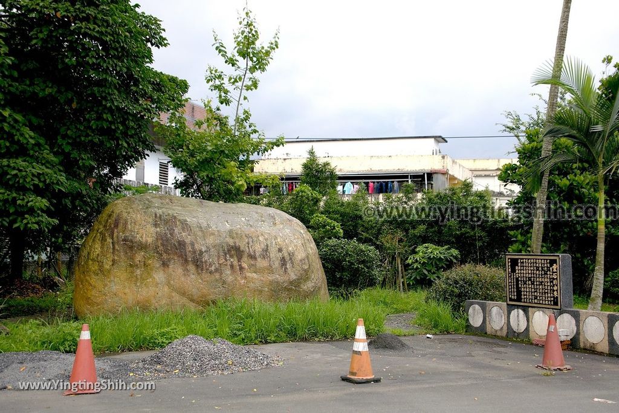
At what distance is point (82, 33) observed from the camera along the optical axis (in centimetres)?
1061

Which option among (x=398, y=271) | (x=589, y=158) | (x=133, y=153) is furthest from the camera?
(x=398, y=271)

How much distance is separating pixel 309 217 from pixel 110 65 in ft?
27.8

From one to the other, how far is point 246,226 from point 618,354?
7.12 metres

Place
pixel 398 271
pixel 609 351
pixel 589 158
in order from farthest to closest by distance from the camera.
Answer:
pixel 398 271
pixel 589 158
pixel 609 351

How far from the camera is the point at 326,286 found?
12906 millimetres

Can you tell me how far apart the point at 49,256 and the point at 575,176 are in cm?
1597

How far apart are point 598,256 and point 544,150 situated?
2769 mm

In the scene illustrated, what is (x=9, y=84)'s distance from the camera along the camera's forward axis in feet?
34.7

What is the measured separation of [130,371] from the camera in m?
7.13

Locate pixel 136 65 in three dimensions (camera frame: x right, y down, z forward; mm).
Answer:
(-3658, -2975, 11750)

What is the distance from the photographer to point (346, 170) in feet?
106

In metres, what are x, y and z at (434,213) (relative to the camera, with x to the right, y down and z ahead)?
(4.18, 0.22, 18.62)

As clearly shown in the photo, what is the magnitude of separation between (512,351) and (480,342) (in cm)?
87

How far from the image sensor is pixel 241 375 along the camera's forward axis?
7.28 metres

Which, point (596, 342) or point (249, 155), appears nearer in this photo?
point (596, 342)

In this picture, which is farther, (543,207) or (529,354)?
(543,207)

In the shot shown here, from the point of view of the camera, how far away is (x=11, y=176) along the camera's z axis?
9766 millimetres

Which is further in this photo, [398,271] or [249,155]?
[398,271]

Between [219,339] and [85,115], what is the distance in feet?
18.8

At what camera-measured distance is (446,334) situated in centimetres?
1120

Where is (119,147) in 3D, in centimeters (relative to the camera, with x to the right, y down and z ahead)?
(-405, -125, 1186)

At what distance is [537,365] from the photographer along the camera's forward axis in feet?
26.9
